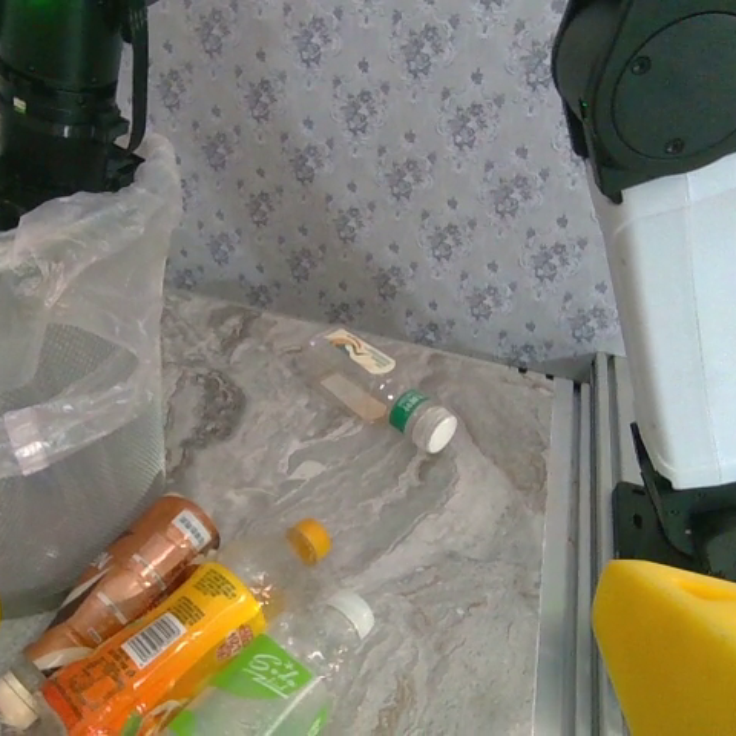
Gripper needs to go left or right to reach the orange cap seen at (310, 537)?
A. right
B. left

A

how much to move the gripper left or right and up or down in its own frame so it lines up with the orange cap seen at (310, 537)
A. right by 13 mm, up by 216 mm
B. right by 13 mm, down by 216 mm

B

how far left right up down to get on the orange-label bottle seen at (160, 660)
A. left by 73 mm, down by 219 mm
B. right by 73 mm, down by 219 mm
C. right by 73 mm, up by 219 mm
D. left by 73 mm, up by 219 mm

A

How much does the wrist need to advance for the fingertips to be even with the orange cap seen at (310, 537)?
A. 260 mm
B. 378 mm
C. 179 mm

A

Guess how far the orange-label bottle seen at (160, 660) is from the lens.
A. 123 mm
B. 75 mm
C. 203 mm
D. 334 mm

D

